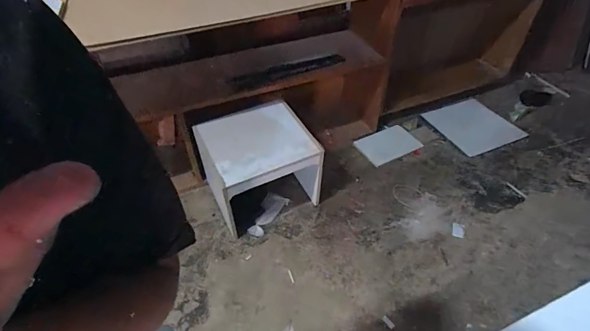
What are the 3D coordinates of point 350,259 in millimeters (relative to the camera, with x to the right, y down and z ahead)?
(231, 395, 1469)

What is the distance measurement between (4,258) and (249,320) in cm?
131.4

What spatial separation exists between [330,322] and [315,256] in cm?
27.6

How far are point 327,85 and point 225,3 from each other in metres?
0.657

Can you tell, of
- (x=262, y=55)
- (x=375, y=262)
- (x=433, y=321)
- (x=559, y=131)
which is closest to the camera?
(x=433, y=321)

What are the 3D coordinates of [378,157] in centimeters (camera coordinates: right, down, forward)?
(44.5, -4.4, 186.2)

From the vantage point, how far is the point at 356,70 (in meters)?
1.796

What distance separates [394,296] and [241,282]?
60.4 centimetres

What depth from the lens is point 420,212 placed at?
162.9 cm

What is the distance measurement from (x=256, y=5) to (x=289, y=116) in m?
0.548

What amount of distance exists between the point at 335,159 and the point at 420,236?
56.9cm

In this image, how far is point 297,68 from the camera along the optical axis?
1604mm

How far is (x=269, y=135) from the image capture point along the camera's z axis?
4.848 ft

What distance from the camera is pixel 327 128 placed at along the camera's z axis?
79.95 inches

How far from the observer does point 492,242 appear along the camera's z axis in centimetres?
152.1

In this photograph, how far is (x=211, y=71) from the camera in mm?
1679

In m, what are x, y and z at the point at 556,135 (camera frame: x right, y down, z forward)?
(1.525, -0.178, 2.046)

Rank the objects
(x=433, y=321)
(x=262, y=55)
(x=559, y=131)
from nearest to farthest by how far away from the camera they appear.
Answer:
1. (x=433, y=321)
2. (x=262, y=55)
3. (x=559, y=131)

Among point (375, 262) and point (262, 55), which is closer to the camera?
point (375, 262)

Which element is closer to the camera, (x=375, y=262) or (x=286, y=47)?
(x=375, y=262)

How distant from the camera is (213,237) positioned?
1.512m

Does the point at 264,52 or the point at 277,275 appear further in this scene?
the point at 264,52

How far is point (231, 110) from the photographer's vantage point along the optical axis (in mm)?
1554
